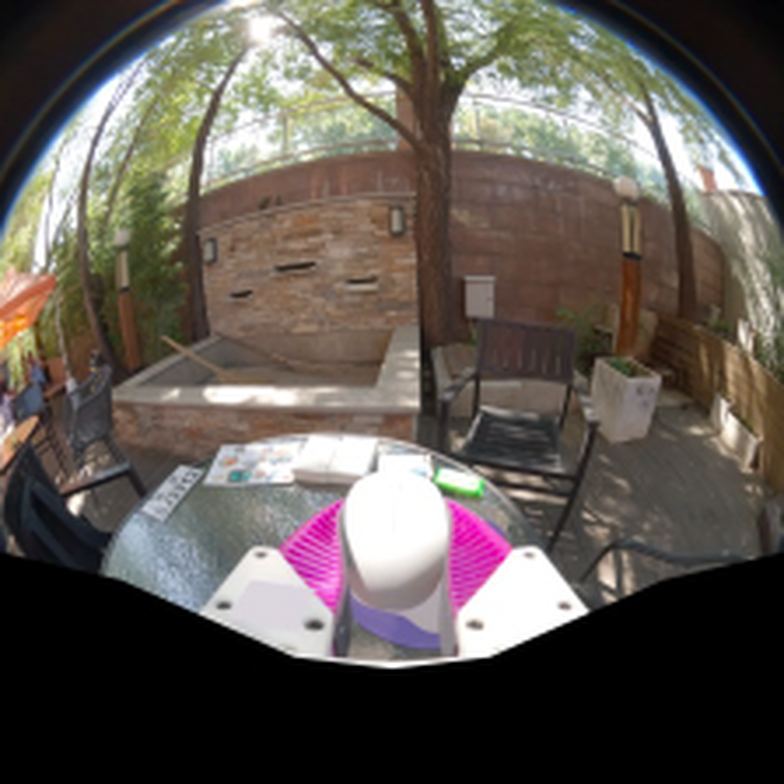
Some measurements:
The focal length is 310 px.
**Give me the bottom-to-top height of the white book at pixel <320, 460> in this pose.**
32 millimeters

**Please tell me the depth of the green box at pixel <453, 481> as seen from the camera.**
537 millimeters

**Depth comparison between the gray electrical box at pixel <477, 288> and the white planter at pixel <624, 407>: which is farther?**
The gray electrical box

